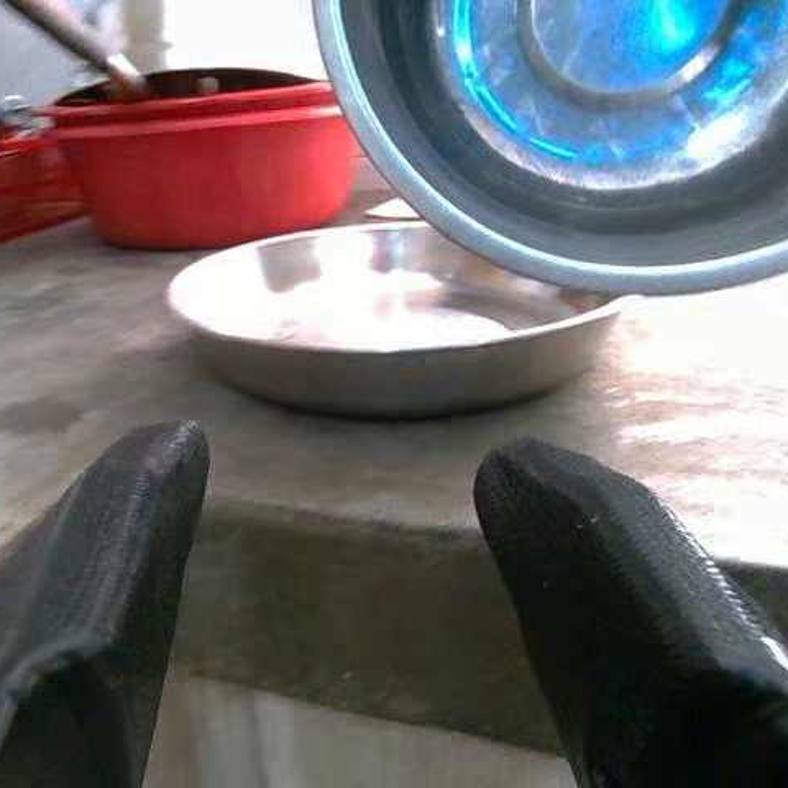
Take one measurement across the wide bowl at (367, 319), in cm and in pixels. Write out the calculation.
True size: about 14.4 cm
Edges: (183, 319), (614, 319)
Size in the image = 614 - 183 = 431 px
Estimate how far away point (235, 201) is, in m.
0.473
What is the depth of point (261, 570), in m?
0.194
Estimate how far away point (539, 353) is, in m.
0.210
